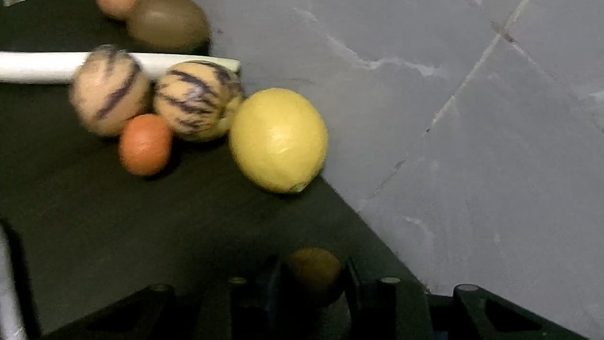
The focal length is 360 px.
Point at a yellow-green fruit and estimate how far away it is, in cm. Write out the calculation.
Position in the image: (279, 136)
Edges: (237, 112), (321, 168)
Size in pixels = √((321 − 237)² + (168 − 112)²) = 101 px
True size ≈ 5.4 cm
Depth = focal length × true size / size in pixels = 360 × 5.4 / 101 = 19.2 cm
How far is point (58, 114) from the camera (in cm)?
18.6
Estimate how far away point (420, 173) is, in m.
0.185
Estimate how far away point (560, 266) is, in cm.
14.5
